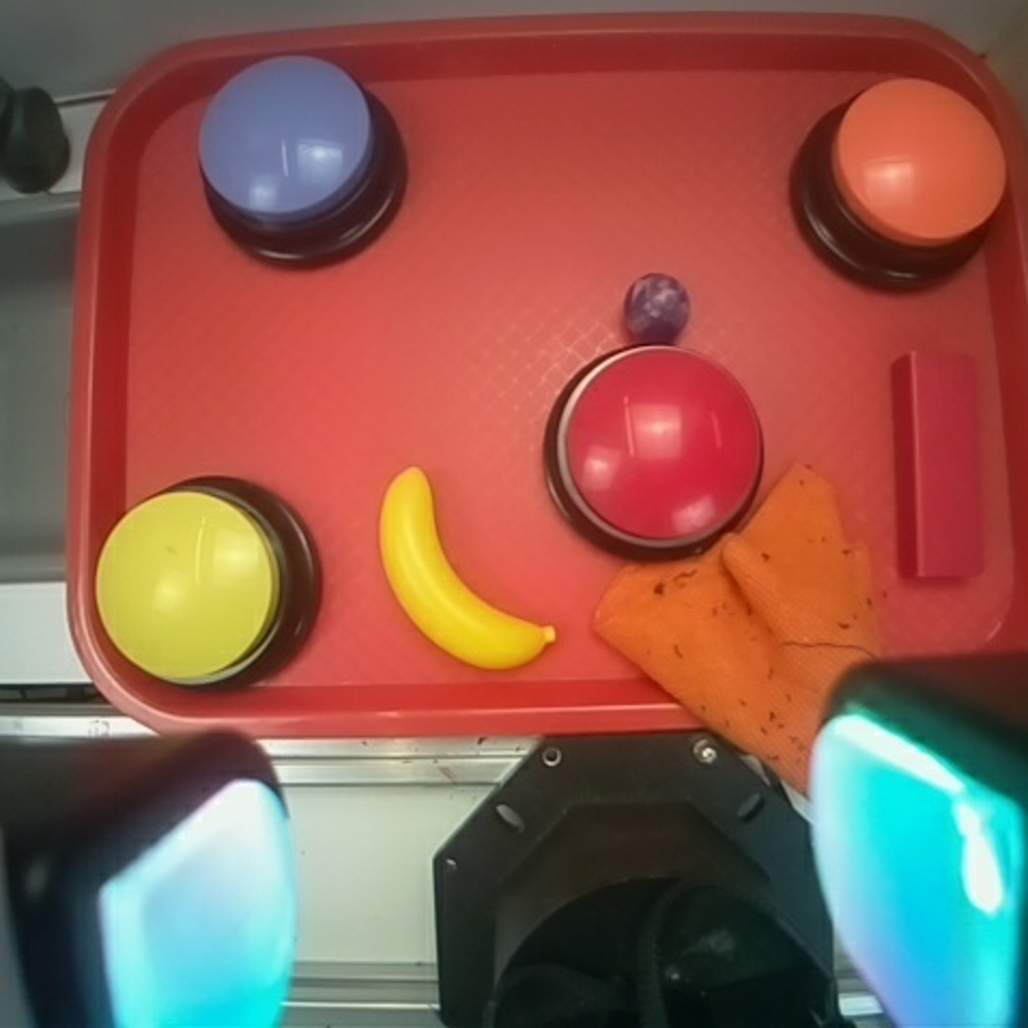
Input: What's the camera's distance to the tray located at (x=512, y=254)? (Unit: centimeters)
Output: 29.8 cm
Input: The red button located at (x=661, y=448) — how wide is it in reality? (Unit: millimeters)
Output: 81 mm
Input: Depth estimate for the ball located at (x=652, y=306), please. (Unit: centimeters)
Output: 27.1 cm
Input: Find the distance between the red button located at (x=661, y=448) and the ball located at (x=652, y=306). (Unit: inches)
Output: 2.2 in
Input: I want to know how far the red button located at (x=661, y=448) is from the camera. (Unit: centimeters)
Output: 26.3 cm
